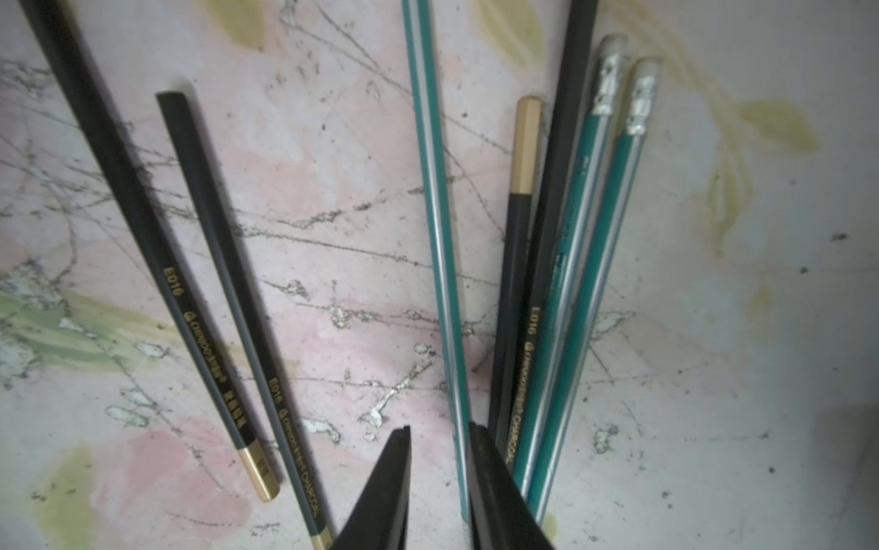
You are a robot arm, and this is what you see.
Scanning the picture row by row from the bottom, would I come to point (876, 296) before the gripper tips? no
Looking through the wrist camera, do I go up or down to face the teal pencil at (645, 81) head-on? up
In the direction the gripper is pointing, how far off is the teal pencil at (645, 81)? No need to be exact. about 0.04 m
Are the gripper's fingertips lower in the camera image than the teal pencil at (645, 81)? yes
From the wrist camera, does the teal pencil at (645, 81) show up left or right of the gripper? right
